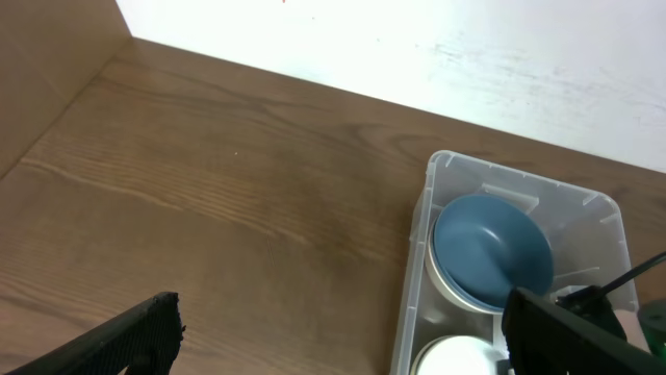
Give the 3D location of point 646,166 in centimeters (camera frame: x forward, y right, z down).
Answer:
(69.1, 64.5, -4.5)

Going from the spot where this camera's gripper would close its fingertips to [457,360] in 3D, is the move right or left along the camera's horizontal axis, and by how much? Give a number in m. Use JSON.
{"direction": "right", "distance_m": 0.155}

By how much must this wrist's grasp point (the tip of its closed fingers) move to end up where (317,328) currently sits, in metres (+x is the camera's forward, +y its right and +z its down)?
(0.383, -0.023, 0.166)

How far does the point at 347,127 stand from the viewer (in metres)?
0.670

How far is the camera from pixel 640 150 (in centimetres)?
66.2

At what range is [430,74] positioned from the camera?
63.3cm

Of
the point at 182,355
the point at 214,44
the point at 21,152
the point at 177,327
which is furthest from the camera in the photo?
the point at 214,44

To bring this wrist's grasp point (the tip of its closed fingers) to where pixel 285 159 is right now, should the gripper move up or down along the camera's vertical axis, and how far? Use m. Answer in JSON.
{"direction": "up", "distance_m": 0.085}

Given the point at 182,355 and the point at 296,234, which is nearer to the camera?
the point at 182,355

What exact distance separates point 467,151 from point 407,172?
0.468 ft

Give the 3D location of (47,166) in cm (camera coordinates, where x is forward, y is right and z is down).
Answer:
(55.9, -48.1, -3.6)

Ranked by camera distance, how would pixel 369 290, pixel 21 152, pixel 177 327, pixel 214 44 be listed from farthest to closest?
pixel 214 44
pixel 21 152
pixel 369 290
pixel 177 327

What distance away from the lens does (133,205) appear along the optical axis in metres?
0.541

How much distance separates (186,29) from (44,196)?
40.1cm

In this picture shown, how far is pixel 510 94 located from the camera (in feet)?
2.055

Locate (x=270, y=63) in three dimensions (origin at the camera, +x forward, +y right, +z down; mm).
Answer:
(706, -136, -262)

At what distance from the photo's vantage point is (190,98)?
2.180 ft

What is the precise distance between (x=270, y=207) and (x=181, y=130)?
0.231 m

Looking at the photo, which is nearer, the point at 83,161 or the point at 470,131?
the point at 83,161

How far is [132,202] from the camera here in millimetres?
542

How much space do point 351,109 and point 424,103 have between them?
152 mm

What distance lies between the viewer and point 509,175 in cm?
49.3

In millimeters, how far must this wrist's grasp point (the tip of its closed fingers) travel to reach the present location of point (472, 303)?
404

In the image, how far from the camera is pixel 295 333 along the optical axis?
0.471 metres

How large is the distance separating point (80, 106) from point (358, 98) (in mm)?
535

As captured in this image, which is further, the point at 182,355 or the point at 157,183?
the point at 157,183

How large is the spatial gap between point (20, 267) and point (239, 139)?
371 millimetres
